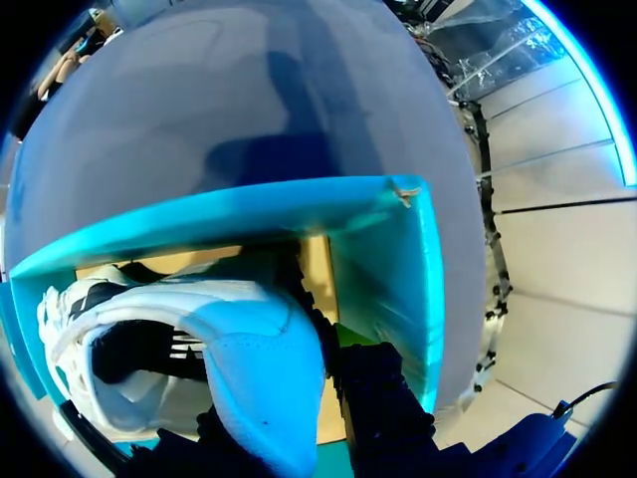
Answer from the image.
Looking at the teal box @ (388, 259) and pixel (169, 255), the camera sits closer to the teal box @ (388, 259).
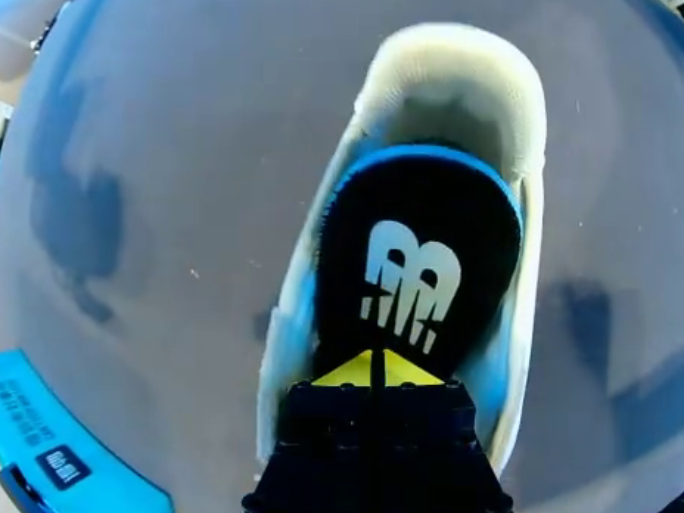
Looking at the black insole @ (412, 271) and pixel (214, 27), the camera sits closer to the black insole @ (412, 271).
